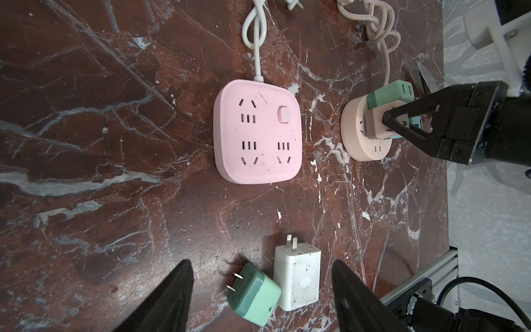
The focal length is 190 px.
is the green plug at x=253, y=295 thinner than 10 cm across
Yes or no? Answer: Yes
What's the 3D distance the pink socket block at x=257, y=111 to the green plug at x=253, y=295 (cm)? Round it. Answer: Around 17 cm
Estimate how far from the lens the white adapter at x=297, y=257 is. [cm] Round it. Answer: Around 21 cm
